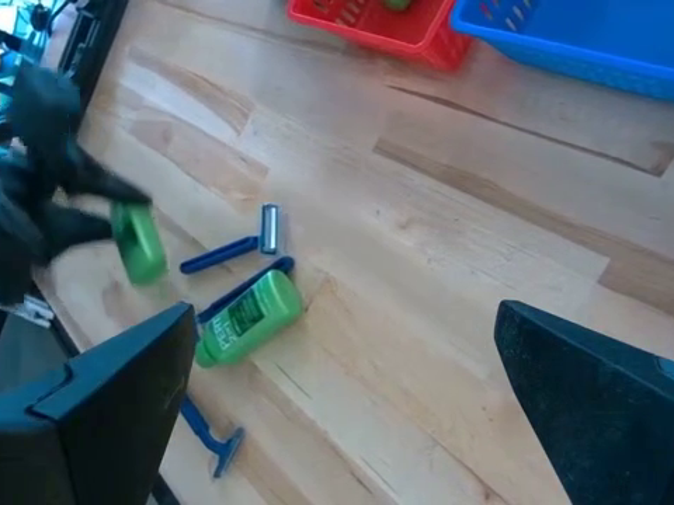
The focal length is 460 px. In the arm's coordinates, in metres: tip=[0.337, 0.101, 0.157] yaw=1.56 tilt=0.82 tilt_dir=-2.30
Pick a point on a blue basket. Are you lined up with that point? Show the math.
Blue basket: pixel (642, 46)
Spot straight below the gripper: (535, 325)
Gap right in the picture ≈ 0.057 m
Gap up in the picture ≈ 0.137 m
Picture right, in the arm's axes = (cos(yaw), sin(yaw)) = (cos(1.56), sin(1.56)) = (0.011, 1.000)
Picture up, in the arm's axes = (-sin(yaw), cos(yaw)) = (-1.000, 0.011)
Move = gap right × picture right + gap up × picture up = 0.057 × (0.011, 1.000) + 0.137 × (-1.000, 0.011) = (-0.136, 0.059) m
Target = tip + move = (0.337, 0.101) + (-0.136, 0.059) = (0.201, 0.160) m
Distance to move = √((-0.136)² + 0.059²) = 0.148 m
Lined up (within 0.02 m)? 0.148 ≥ 0.02, so no
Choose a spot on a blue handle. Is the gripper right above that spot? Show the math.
Blue handle: pixel (246, 244)
Spot straight below the gripper: (535, 325)
Gap right in the picture ≈ -0.199 m
Gap up in the picture ≈ 0.059 m
Picture right, in the arm's axes = (cos(yaw), sin(yaw)) = (cos(1.56), sin(1.56)) = (0.011, 1.000)
Picture up, in the arm's axes = (-sin(yaw), cos(yaw)) = (-1.000, 0.011)
Move = gap right × picture right + gap up × picture up = -0.199 × (0.011, 1.000) + 0.059 × (-1.000, 0.011) = (-0.061, -0.198) m
Target = tip + move = (0.337, 0.101) + (-0.061, -0.198) = (0.276, -0.097) m
Distance to move = √((-0.061)² + (-0.198)²) = 0.207 m
Lined up (within 0.02 m)? 0.207 ≥ 0.02, so no
